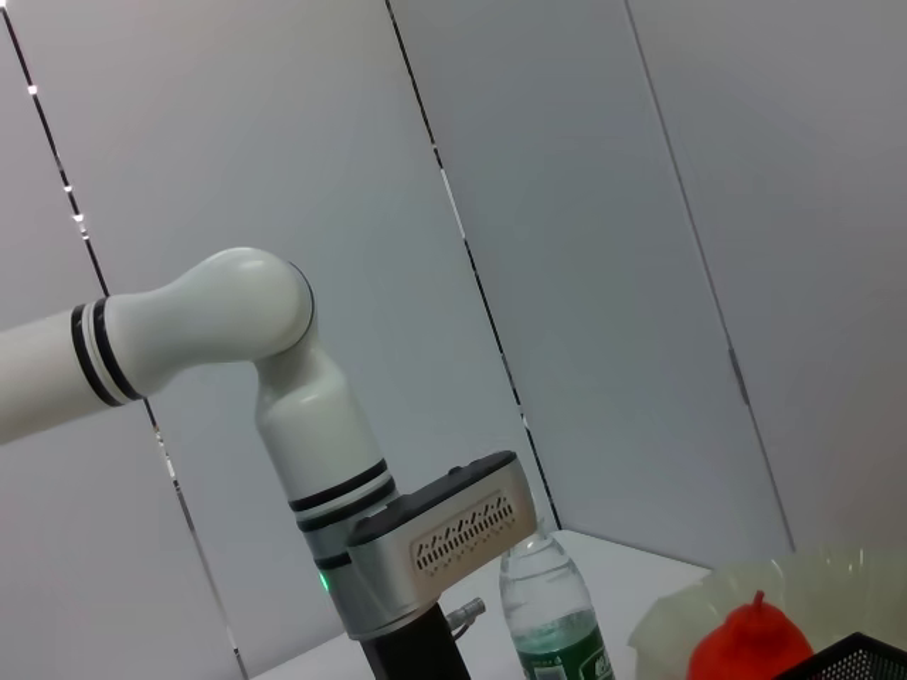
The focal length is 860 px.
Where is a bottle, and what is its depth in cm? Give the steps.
Position in the image: (546, 624)
Endpoints: (506, 624), (590, 599)
Apparent size = sqrt((590 - 506)**2 + (624 - 599)**2) = 88 px
Physical size ~ 6.0 cm
Distance = focal length * physical size / apparent size = 860 * 6.0 / 88 = 58.6 cm
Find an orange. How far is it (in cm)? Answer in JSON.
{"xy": [748, 645], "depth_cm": 54.4}
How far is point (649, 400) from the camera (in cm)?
81.6
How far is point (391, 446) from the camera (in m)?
1.003
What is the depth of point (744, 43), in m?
0.583
